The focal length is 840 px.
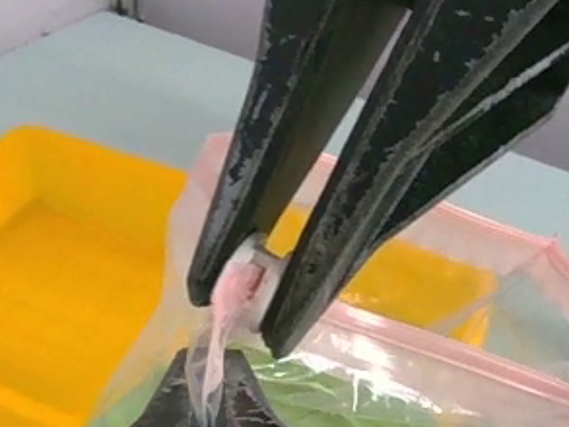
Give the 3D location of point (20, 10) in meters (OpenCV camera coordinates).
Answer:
(-0.286, -0.218, 0.894)

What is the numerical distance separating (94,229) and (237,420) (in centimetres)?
54.9

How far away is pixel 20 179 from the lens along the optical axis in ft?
2.08

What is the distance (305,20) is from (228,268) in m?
0.04

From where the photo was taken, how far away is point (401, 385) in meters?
0.19

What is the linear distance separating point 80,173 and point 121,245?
6.4cm

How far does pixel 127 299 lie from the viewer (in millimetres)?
575

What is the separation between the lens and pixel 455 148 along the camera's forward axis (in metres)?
0.16

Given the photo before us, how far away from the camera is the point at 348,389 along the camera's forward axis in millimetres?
180

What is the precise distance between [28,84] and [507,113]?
736 millimetres

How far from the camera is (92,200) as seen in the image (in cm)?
63.6

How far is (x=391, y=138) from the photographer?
0.13 m

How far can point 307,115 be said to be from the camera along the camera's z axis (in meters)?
0.13

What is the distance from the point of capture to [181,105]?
0.83 meters

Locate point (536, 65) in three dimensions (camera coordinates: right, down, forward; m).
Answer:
(0.042, -0.025, 0.146)

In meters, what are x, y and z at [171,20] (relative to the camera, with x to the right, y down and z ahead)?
(-0.141, -0.237, 1.039)
